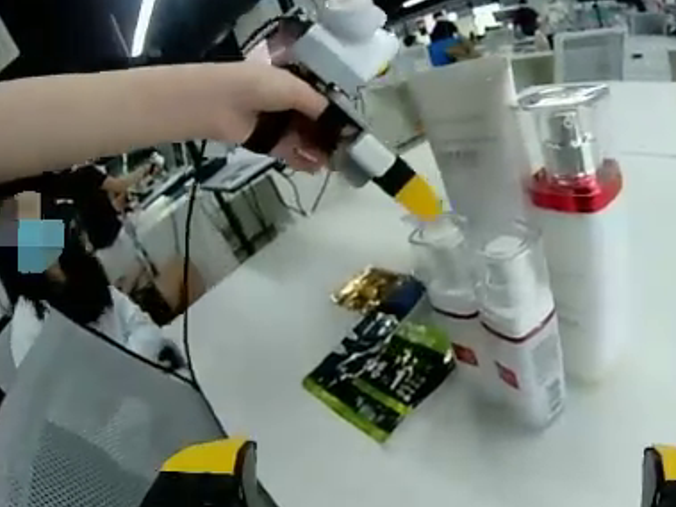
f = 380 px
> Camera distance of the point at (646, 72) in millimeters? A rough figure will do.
approximately 1408mm
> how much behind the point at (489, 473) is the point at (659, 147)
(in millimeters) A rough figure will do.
approximately 207mm
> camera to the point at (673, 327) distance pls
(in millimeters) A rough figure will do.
approximately 170mm
